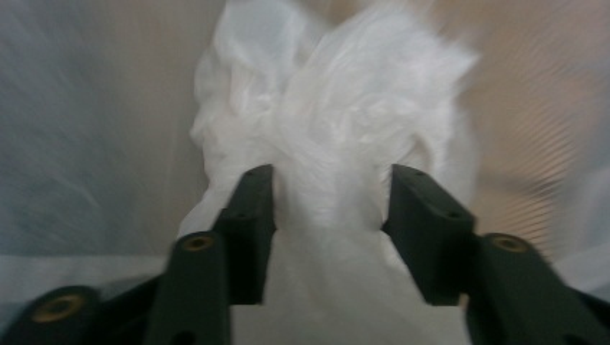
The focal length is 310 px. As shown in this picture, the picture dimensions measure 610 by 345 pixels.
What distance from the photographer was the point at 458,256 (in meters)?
0.075
